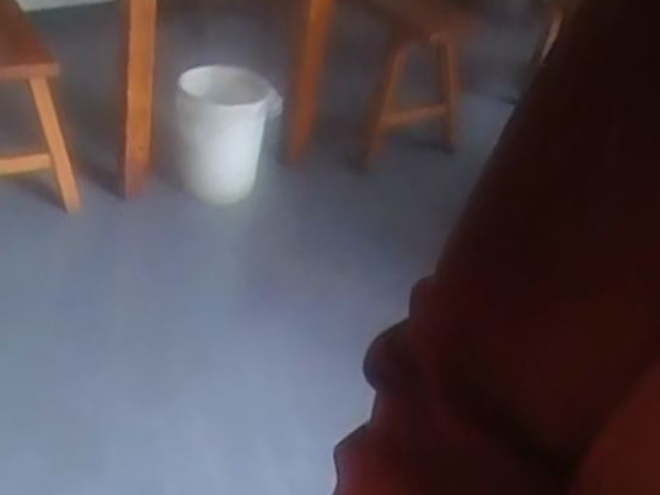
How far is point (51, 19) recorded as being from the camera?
198.9 cm

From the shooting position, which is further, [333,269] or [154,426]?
[333,269]

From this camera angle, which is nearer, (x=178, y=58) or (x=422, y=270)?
(x=178, y=58)

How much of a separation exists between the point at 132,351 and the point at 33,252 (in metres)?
0.247

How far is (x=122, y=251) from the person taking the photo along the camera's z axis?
169.3 centimetres

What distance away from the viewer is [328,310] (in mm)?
2002

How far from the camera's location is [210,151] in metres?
1.800

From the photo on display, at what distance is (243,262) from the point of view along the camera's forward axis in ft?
6.212

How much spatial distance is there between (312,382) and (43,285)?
58.3cm

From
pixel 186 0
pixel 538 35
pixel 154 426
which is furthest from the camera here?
pixel 538 35

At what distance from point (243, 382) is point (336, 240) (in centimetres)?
41.3

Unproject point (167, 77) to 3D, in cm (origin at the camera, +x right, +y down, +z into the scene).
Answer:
(-32.9, -34.4, 188.7)

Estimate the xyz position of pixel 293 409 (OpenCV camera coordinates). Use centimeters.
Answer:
(-7.2, 31.6, 182.0)

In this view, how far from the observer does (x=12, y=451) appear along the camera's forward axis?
1.447 metres

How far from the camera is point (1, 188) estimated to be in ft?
5.487

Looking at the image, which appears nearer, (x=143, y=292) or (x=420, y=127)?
(x=143, y=292)

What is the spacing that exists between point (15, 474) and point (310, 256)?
802 mm

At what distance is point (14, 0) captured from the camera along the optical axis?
1.879m

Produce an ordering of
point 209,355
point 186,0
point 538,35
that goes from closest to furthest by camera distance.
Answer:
point 209,355 → point 186,0 → point 538,35

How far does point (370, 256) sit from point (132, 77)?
65.4 cm

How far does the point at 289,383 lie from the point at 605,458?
1613 millimetres

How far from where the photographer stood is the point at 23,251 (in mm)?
1607

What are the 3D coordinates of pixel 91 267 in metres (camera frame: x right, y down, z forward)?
(-0.428, 0.035, 1.653)
